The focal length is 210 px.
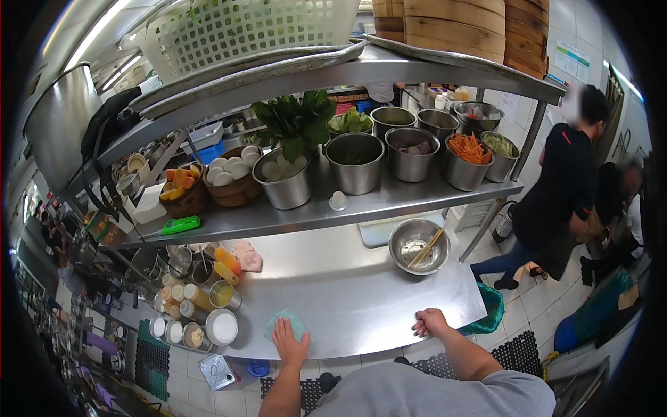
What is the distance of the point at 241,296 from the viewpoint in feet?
2.527

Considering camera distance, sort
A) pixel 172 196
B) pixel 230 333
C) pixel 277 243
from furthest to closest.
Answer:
1. pixel 277 243
2. pixel 230 333
3. pixel 172 196

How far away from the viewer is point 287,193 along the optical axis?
1.418 ft

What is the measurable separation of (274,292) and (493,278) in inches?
66.12

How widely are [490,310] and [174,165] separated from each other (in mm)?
4058

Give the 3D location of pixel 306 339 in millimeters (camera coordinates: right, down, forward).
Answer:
(-88, 463, 619)

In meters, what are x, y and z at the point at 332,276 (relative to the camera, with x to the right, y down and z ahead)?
(0.003, 0.293, 0.830)

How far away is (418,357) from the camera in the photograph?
1.102 meters

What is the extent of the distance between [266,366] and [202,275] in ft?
2.513

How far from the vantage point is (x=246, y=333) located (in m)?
0.677

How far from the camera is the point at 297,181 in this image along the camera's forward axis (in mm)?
420

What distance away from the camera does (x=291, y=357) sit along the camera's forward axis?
1.790ft

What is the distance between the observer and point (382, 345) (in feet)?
2.017

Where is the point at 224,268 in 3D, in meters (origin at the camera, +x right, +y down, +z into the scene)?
(-0.422, 0.252, 0.731)

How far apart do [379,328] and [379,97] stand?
2.231 metres

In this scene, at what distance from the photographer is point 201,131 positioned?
89.74 inches

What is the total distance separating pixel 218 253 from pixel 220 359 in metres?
0.825

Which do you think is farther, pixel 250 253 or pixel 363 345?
pixel 250 253

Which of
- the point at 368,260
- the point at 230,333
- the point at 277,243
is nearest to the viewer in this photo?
the point at 230,333

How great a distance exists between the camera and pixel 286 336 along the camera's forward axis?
24.34 inches

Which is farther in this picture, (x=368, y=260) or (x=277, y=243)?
(x=277, y=243)

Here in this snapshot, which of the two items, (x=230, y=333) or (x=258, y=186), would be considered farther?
(x=230, y=333)

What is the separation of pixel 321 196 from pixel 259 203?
0.156m
